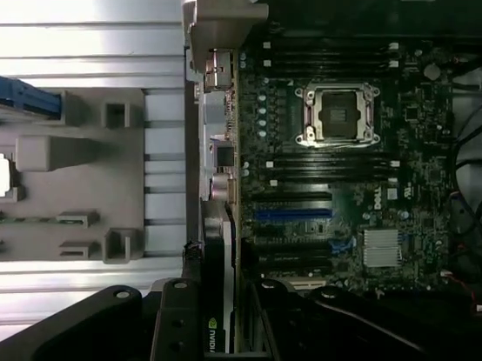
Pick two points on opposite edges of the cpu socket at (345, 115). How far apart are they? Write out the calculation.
Real size ≈ 8.3 cm
Endpoints: (304, 115), (373, 115)
Size in the image = 373 - 304 = 69 px
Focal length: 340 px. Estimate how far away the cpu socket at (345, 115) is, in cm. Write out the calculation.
Distance from the camera = focal length * real size / size in the image = 340 * 8.3 / 69 = 40.9 cm
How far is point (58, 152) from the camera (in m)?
0.29
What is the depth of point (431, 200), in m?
0.41
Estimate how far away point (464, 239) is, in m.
0.41
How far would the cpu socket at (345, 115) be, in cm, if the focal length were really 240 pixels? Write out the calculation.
Distance from the camera = focal length * real size / size in the image = 240 * 8.3 / 69 = 28.9 cm
